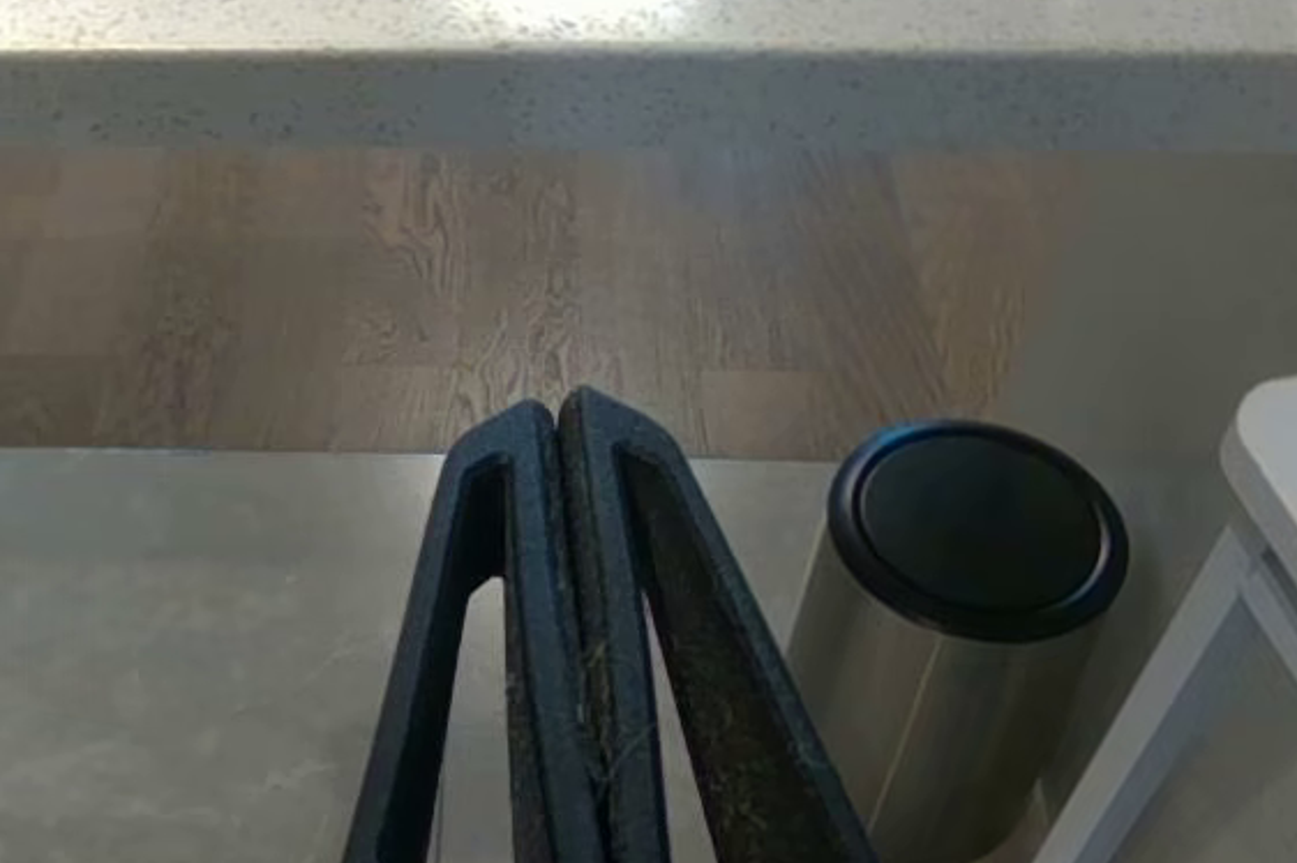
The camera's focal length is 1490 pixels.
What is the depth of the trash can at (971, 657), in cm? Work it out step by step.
Real size ~ 19.4 cm
Edges: (804, 592), (1071, 696)
Apparent size = sqrt((1071 - 804)**2 + (696 - 592)**2) = 287 px
Depth = focal length * real size / apparent size = 1490 * 19.4 / 287 = 100.7 cm
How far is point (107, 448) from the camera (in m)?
1.491
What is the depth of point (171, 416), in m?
1.521
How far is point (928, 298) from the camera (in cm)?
161.5
